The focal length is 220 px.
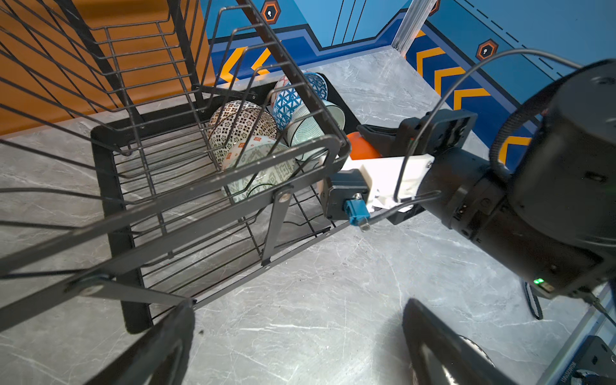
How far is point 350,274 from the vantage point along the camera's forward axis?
0.354m

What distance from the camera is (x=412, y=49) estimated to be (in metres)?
0.685

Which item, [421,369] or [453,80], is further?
[453,80]

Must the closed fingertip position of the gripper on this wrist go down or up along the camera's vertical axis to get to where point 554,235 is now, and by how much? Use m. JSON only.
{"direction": "up", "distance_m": 0.027}

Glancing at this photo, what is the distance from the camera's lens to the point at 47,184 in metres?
0.335

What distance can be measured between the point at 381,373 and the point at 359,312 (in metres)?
0.076

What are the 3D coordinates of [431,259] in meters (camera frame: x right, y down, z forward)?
(0.237, 0.120, 0.388)

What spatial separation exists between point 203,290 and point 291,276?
12.7 centimetres

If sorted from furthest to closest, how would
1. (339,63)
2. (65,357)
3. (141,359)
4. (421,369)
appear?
(339,63) > (65,357) > (421,369) > (141,359)

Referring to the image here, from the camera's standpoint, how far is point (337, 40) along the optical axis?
0.584 metres

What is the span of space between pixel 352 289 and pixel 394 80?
1.732 feet

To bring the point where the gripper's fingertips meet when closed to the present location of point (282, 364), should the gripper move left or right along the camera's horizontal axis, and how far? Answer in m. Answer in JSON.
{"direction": "left", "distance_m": 0.023}

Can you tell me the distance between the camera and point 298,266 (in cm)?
34.6

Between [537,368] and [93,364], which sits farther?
[537,368]

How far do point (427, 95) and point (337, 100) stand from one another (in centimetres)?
32.2

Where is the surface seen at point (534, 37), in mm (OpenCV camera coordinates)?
(500, -300, 459)

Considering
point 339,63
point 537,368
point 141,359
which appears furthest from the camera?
point 339,63

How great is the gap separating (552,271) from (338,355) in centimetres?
26.5

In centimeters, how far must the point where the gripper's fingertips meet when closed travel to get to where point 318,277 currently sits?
26.4

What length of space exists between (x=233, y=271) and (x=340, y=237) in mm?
182

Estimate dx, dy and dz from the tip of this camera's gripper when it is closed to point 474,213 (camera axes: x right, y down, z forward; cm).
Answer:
(12.8, -3.4, 6.4)

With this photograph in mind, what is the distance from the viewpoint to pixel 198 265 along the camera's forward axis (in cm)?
32.1

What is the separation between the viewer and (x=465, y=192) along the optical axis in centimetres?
16.0

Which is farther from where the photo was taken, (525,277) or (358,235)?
(358,235)

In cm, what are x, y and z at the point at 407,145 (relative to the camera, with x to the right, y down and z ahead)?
(9.0, -3.4, 18.1)

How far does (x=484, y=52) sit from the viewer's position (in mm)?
538

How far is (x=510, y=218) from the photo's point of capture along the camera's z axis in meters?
0.141
